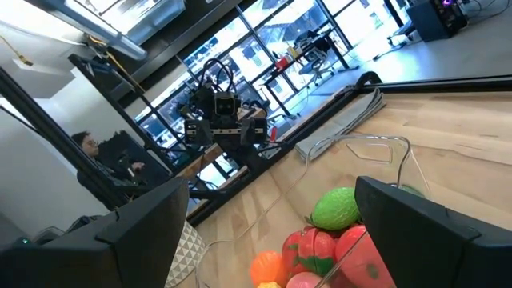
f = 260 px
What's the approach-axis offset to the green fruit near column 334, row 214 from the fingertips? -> Roughly 16.3 centimetres
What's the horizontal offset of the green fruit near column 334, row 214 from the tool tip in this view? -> 8.4 centimetres to the right
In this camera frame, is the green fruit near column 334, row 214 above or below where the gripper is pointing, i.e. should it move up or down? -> Down
